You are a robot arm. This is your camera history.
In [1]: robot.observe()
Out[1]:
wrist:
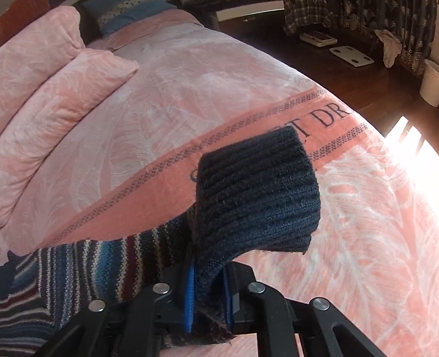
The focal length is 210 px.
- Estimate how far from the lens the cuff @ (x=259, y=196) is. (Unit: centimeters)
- 8.3 centimetres
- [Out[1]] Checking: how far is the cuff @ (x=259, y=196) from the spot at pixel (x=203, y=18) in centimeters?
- 127.8 centimetres
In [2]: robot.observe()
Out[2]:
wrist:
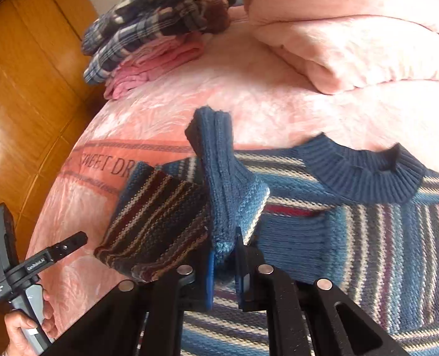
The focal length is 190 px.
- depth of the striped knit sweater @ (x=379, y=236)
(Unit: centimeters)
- 14.0 centimetres
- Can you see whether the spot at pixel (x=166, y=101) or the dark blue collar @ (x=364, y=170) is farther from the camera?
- the spot at pixel (x=166, y=101)
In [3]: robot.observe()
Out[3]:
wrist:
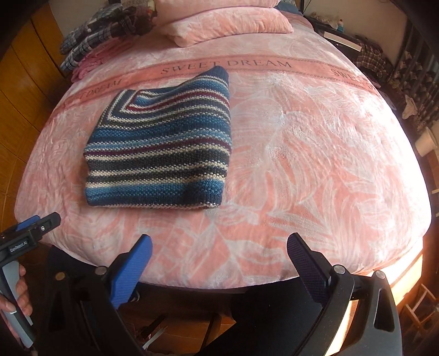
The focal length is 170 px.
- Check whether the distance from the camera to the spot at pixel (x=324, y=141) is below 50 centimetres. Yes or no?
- yes
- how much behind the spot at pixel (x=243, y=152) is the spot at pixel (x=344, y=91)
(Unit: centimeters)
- 6.6 centimetres
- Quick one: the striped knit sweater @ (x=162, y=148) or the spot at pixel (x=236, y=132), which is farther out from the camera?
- the spot at pixel (x=236, y=132)
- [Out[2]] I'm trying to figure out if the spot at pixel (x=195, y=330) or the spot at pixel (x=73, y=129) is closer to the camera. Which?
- the spot at pixel (x=195, y=330)
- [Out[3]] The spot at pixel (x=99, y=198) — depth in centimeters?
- 22.3 centimetres
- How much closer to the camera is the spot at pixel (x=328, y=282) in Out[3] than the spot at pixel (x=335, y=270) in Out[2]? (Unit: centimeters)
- 8.4 centimetres
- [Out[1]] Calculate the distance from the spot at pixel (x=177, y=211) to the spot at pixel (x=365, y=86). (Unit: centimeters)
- 134.2 centimetres
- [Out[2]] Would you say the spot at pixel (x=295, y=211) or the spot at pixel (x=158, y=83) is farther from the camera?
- the spot at pixel (x=158, y=83)
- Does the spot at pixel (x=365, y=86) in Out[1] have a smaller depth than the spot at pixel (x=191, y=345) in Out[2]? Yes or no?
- no
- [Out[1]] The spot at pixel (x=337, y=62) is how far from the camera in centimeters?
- 113.4 centimetres
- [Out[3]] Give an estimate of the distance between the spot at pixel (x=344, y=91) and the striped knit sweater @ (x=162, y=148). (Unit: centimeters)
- 54.5 centimetres
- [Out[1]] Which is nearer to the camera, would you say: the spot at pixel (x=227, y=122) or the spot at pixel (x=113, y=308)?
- the spot at pixel (x=113, y=308)
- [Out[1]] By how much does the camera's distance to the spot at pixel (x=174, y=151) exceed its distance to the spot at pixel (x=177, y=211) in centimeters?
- 5.5 centimetres
